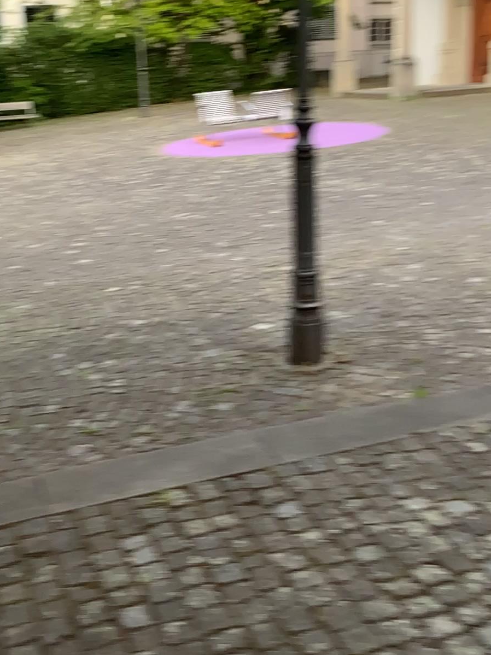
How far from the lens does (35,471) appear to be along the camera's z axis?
3631mm

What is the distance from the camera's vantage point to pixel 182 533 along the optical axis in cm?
287

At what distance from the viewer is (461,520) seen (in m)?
2.84

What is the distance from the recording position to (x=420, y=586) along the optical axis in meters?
2.53

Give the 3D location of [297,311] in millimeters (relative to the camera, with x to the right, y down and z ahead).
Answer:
(270, -84, 4544)

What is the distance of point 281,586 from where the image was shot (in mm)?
2564

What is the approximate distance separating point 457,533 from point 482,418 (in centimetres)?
92

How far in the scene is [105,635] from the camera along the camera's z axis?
2.40 meters

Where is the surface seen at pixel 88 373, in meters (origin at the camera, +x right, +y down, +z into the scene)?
(-0.84, 0.24, 4.71)

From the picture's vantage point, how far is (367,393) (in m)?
4.07

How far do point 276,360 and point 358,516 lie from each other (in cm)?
181

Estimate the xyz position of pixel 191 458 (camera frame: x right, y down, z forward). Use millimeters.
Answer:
(-214, 514, 3468)

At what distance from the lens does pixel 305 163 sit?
433 centimetres

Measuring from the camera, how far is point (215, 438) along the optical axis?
3.69 m
